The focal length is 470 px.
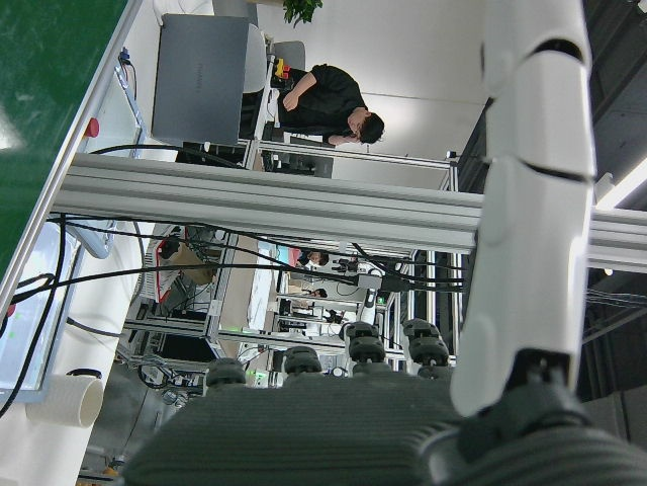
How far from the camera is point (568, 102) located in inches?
2.87

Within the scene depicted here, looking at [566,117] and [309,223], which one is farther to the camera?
[309,223]

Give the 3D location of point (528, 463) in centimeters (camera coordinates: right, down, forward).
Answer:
(2.7, 2.8, 6.1)

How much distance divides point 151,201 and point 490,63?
44.6 cm

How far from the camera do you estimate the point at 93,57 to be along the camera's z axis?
1.221ft

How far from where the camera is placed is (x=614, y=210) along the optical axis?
49.7 centimetres

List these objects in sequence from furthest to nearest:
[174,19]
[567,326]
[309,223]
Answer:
[174,19], [309,223], [567,326]

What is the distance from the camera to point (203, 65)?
1172mm

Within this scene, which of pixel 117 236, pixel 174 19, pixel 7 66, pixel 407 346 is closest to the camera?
pixel 407 346

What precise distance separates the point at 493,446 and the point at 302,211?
41.9cm

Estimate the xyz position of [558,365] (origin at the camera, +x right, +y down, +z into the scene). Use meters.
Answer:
(0.034, 0.017, 0.067)

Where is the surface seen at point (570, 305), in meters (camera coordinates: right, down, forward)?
(0.036, 0.009, 0.068)

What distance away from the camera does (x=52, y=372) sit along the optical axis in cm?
81.0

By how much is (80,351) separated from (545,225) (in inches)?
41.28

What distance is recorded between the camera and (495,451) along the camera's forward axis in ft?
0.221

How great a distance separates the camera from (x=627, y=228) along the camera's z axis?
1.587 feet

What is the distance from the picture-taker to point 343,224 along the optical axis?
1.588 ft

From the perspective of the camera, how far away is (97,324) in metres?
1.013

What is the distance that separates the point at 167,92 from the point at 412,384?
125.5 cm

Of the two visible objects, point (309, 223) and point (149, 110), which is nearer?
point (309, 223)

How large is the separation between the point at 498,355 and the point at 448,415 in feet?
0.055

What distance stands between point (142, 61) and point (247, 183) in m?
0.796

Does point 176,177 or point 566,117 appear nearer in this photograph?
point 566,117
